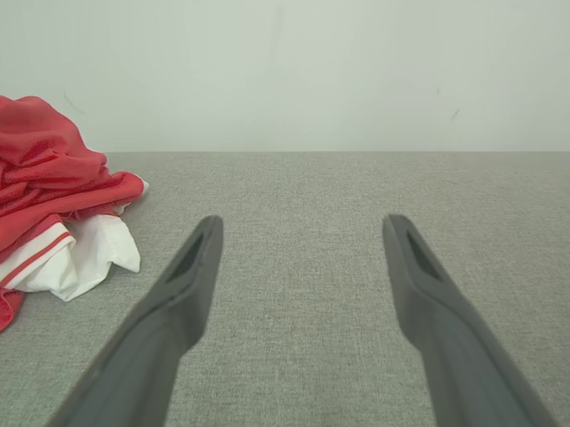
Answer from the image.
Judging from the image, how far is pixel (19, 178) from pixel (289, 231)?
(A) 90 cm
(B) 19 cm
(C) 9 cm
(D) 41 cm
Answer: B
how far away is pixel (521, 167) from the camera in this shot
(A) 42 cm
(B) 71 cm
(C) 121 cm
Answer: A
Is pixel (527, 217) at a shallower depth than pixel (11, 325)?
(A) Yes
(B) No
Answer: B
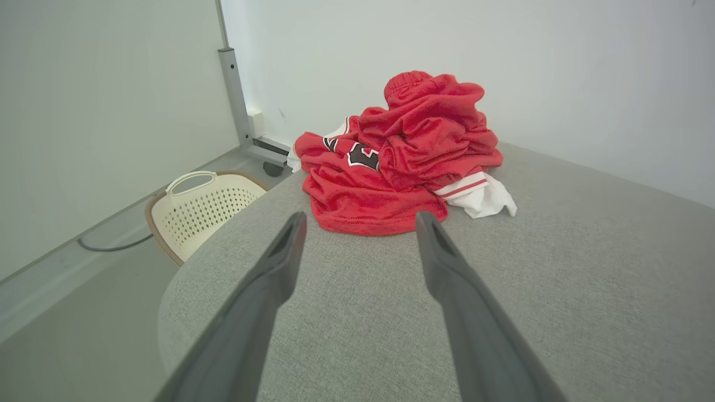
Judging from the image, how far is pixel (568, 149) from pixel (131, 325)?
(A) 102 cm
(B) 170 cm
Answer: A
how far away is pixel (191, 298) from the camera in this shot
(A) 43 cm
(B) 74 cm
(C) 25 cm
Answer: C
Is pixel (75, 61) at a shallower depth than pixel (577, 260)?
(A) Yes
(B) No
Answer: B
